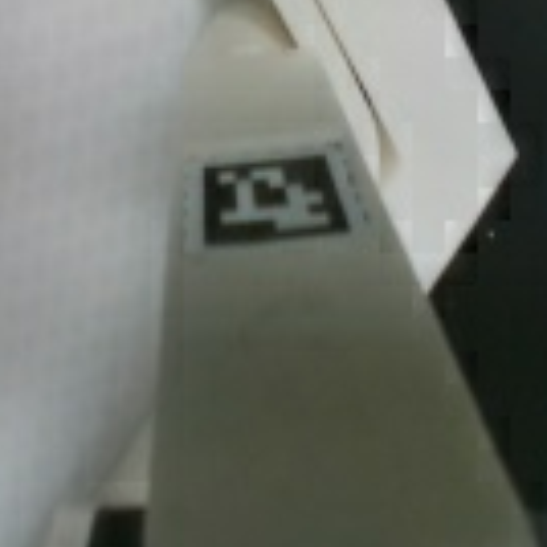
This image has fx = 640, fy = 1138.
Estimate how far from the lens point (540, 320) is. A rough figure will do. About 8 inches
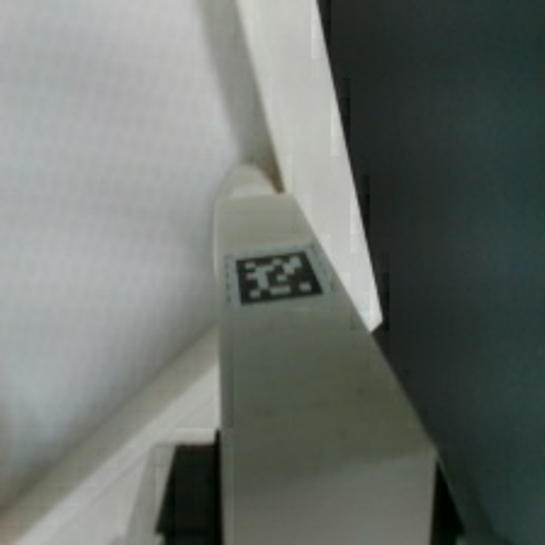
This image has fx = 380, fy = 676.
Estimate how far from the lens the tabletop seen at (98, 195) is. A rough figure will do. About 7 inches
